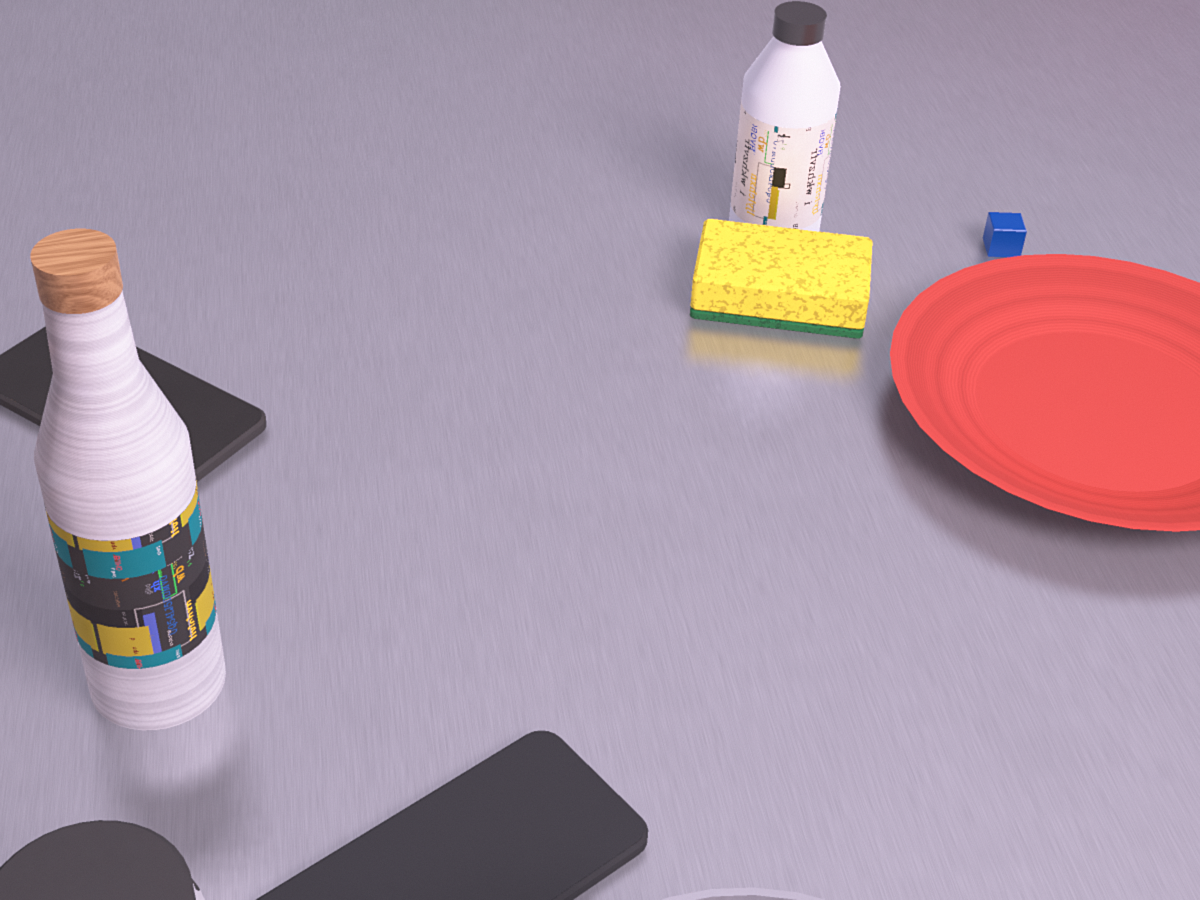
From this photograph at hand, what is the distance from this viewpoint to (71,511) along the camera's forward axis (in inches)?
25.85

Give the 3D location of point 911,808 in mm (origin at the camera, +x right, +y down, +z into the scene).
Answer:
(133, 153, 723)

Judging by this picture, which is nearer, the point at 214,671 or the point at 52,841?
the point at 52,841

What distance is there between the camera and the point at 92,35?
3.990 ft

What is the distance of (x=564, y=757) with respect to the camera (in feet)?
2.383

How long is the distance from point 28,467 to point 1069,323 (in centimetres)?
58.4

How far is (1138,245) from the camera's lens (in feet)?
3.481

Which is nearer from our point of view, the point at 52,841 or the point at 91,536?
the point at 52,841

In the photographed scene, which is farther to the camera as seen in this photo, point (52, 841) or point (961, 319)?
point (961, 319)

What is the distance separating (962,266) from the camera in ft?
3.398

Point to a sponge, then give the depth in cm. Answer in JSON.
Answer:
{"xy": [782, 278], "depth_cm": 96.8}

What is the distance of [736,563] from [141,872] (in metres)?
0.378

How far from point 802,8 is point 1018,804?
1.569ft

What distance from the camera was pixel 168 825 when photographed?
2.303ft

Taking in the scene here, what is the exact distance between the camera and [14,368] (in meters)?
0.912

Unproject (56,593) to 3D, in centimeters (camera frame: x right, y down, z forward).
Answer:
(-25.7, 6.8, 79.9)

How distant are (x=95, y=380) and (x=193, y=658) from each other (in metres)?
0.150

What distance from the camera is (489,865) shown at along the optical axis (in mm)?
683
